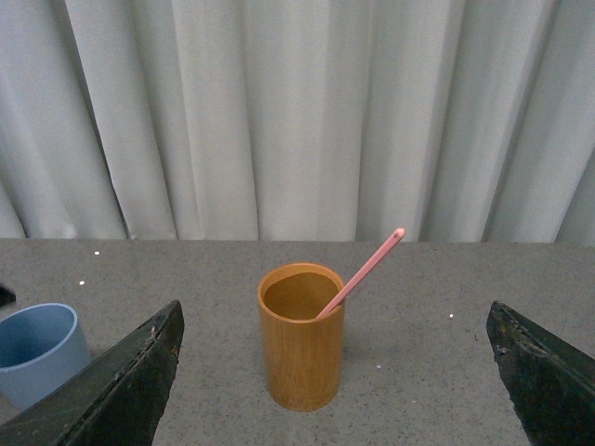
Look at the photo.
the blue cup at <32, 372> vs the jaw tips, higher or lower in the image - lower
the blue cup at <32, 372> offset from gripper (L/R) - left by 23.0 cm
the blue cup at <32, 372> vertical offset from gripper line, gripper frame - down by 18.8 cm
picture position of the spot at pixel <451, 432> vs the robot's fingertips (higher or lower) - lower
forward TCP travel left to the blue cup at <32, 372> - 12.7 cm
